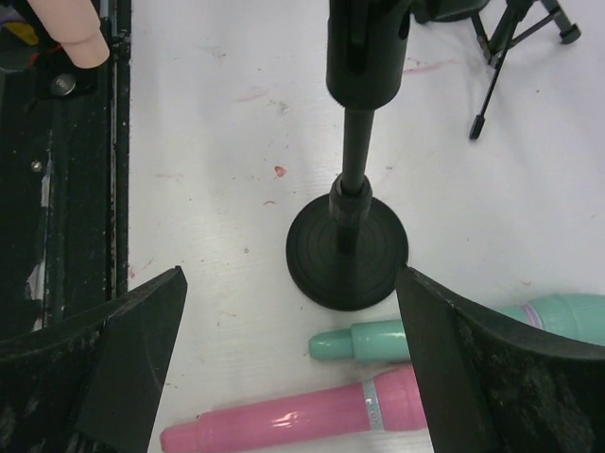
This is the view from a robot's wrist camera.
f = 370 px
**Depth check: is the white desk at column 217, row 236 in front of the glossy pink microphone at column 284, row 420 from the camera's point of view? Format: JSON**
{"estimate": false}

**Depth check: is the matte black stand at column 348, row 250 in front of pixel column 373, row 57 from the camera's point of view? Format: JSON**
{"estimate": false}

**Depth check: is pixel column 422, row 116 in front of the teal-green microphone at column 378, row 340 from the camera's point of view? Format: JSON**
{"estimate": false}

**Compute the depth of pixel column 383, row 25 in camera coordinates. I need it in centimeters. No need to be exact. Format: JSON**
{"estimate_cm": 9}

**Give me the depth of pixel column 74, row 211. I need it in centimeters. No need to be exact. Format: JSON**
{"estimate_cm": 38}

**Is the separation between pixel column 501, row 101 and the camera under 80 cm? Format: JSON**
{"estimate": true}

